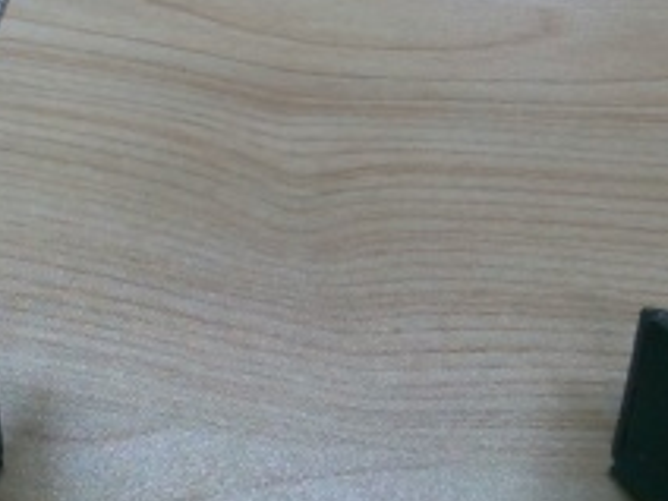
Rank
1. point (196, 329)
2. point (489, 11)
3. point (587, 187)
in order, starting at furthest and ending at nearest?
point (489, 11) > point (587, 187) > point (196, 329)

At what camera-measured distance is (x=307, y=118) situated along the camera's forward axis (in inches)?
5.10

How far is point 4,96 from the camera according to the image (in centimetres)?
12.4

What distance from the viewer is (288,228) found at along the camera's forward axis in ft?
0.383

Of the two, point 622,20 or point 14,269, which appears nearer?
point 14,269

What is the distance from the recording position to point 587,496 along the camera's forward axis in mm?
100

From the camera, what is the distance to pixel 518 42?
0.145 meters

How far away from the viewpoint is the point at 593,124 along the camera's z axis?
5.36 inches

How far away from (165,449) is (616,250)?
0.081 metres

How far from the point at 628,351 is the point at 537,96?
5.3 cm

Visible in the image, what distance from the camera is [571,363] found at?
11.0 cm

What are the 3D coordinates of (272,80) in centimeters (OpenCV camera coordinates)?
(-1.2, -3.3, 13.4)

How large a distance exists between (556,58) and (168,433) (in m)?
0.105

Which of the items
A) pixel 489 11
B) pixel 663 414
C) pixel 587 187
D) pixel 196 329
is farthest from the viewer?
pixel 489 11

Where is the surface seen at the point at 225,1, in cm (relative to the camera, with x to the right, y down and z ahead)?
(-2.3, -5.2, 14.3)

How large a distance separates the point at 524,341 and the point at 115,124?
81 millimetres

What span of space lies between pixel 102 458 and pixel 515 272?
7.2 centimetres

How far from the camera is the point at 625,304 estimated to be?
4.60 inches

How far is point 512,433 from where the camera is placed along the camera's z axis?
0.103m

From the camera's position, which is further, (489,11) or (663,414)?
(489,11)

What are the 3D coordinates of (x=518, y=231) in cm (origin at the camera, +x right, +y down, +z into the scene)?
(3.1, -0.3, 12.2)

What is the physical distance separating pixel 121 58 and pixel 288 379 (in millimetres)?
73

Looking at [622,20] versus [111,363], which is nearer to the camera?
[111,363]
